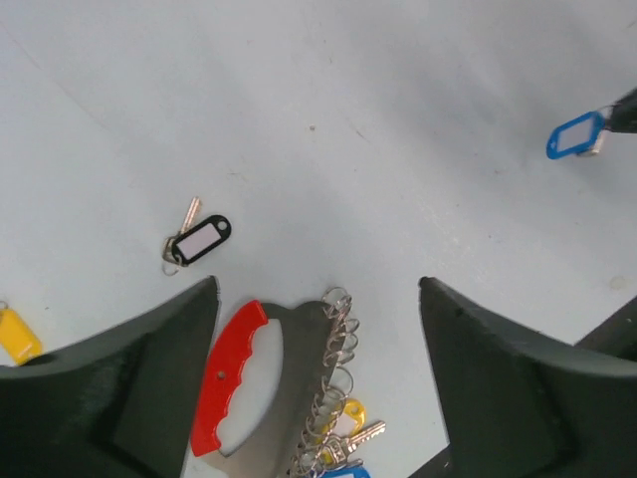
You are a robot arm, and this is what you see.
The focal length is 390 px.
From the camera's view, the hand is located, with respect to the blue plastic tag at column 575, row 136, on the left.
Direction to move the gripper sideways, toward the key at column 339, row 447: right.
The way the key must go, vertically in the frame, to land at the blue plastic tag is up.
